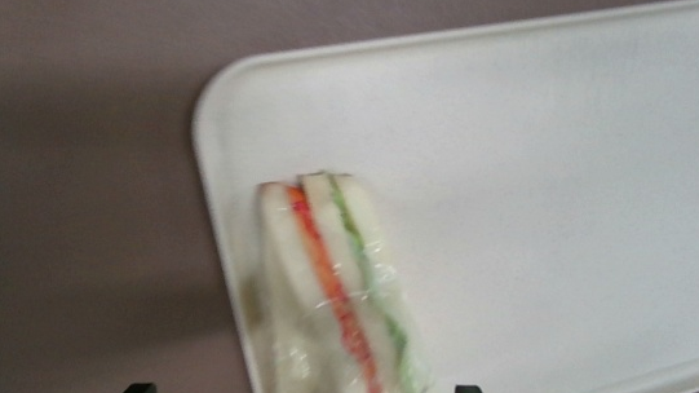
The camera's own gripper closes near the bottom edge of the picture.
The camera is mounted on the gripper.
Q1. The sandwich at pixel [350, 353]: left or right of the hand?
A1. right

Q2. Report the distance the sandwich at pixel [350, 353] lies ahead of the fingertips along the gripper's heading.
A2. approx. 0.043 m

